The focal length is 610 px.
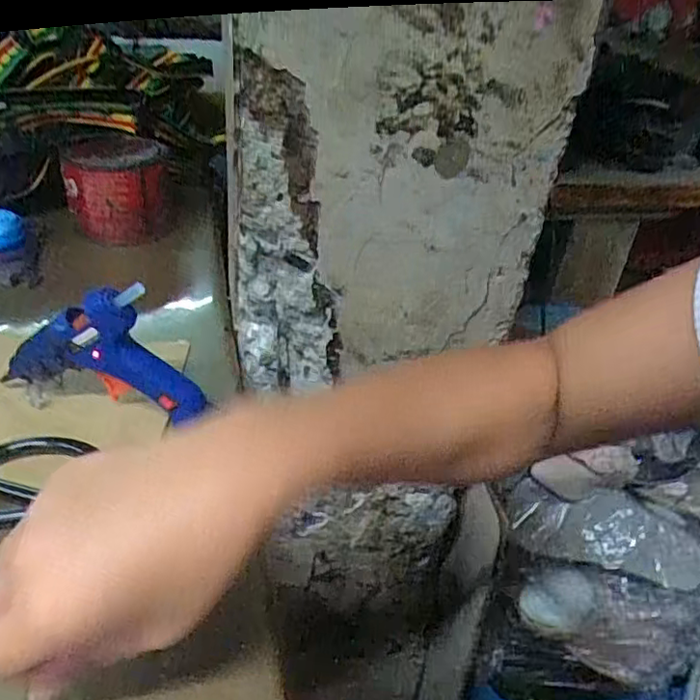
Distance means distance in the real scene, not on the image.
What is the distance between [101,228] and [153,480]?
49.1 centimetres

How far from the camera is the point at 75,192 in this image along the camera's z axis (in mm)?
636

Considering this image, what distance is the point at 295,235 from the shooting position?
39.2cm

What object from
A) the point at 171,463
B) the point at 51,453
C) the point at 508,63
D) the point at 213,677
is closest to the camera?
the point at 171,463

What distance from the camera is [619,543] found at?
25.30 inches

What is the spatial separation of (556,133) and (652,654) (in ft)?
1.862

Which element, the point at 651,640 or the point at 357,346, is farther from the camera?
the point at 651,640

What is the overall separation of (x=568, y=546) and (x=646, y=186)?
14.92 inches

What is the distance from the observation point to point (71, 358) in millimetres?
396

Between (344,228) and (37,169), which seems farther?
(37,169)

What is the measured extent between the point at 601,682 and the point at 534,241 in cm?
52.9

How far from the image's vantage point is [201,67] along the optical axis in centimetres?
105.5

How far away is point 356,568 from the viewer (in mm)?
605

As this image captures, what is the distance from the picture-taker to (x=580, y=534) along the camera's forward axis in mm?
636

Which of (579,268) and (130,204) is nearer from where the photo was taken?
(579,268)

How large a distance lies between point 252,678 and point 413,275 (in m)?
0.262

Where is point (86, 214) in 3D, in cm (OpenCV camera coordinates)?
(-27.7, -14.2, 64.1)

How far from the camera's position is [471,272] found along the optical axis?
0.426m

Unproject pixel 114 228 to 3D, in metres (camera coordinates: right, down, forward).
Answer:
(-0.248, -0.128, 0.643)

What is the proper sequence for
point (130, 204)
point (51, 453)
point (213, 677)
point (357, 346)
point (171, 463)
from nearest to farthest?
point (171, 463) < point (213, 677) < point (51, 453) < point (357, 346) < point (130, 204)

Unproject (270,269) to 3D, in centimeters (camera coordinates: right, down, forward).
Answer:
(-5.7, -5.8, 44.0)

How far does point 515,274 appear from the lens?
440mm

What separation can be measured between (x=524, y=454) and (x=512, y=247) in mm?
168
